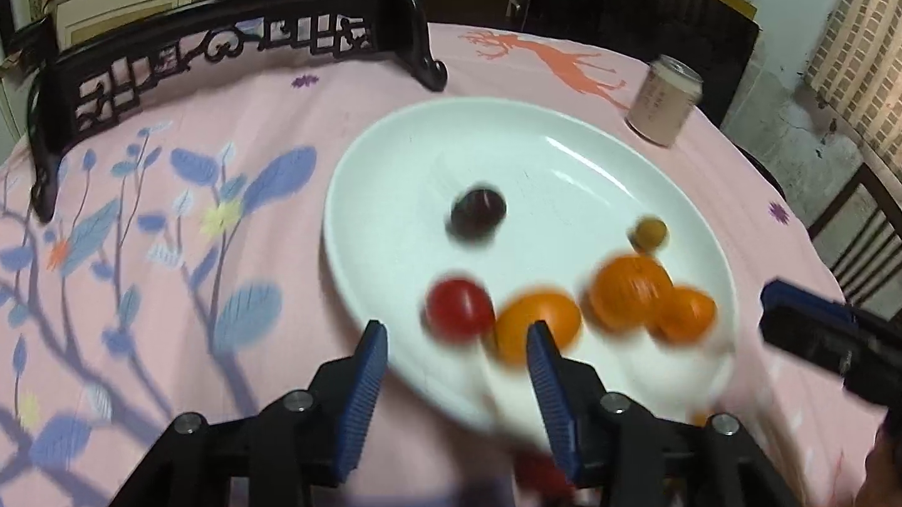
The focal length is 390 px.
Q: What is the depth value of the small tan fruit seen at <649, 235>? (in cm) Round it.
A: about 24 cm
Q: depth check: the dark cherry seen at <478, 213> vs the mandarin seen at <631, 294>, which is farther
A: the dark cherry
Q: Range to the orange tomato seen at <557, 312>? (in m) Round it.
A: about 0.16 m
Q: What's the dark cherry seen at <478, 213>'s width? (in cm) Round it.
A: about 3 cm
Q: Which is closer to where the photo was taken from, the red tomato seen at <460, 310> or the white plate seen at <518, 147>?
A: the red tomato
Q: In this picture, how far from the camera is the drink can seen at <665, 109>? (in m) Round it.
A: about 0.35 m
